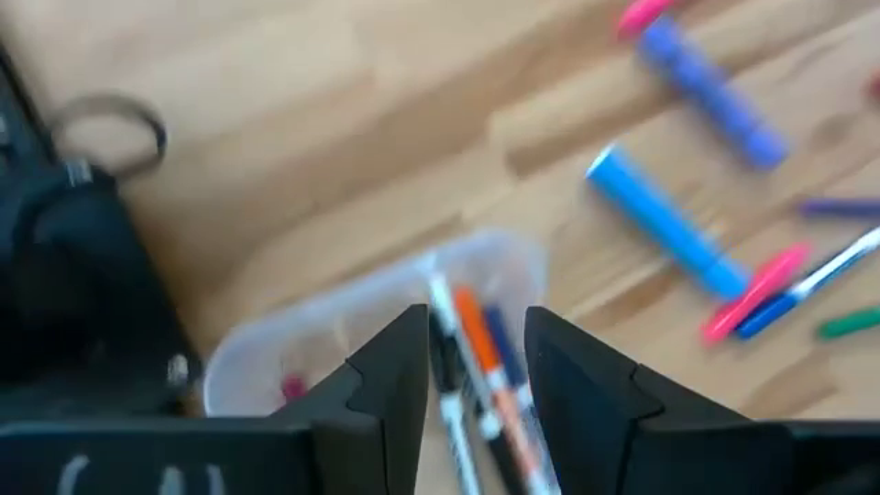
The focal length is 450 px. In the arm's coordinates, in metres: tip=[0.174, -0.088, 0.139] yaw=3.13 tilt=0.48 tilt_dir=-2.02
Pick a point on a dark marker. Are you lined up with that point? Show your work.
Dark marker: pixel (506, 347)
Going straight down, the gripper lands at: (406, 307)
Offset right in the picture ≈ 0.053 m
Offset up in the picture ≈ -0.022 m
Picture right, in the arm's axes = (cos(yaw), sin(yaw)) = (cos(3.13), sin(3.13)) = (-1.000, 0.012)
Picture up, in the arm's axes = (-sin(yaw), cos(yaw)) = (-0.012, -1.000)
Move = offset right × picture right + offset up × picture up = 0.053 × (-1.000, 0.012) + (-0.022) × (-0.012, -1.000) = (-0.053, 0.023) m
Goal = tip + move = (0.174, -0.088) + (-0.053, 0.023) = (0.121, -0.065) m
Length of the move = √((-0.053)² + 0.023²) = 0.058 m
Lined up (within 0.02 m)? 0.058 ≥ 0.02, so no
